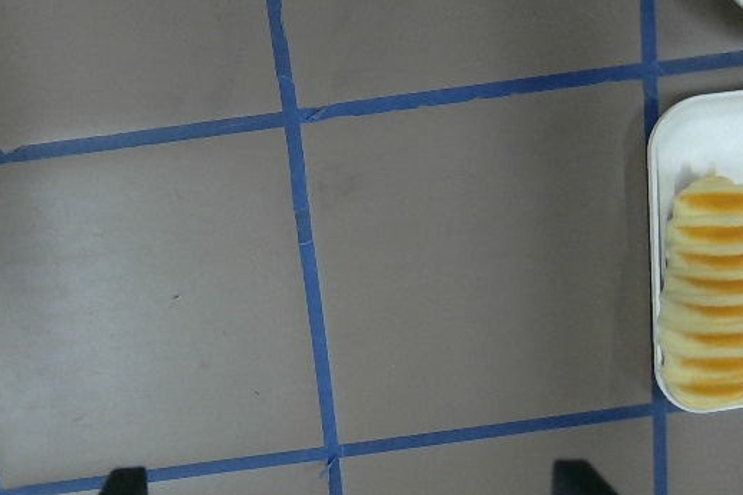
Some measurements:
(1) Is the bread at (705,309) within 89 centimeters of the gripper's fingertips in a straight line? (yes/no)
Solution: Yes
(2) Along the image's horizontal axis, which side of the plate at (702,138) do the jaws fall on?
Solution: Left
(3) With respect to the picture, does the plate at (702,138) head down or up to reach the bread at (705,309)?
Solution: Down
